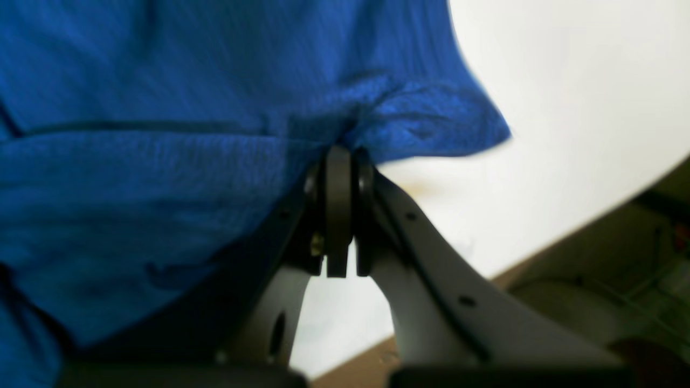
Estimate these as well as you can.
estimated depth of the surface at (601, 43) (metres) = 0.17
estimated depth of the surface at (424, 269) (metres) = 0.06
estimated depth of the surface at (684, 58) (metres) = 0.19
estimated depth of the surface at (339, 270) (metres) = 0.10
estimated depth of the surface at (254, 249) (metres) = 0.07
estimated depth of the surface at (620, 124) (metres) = 0.19
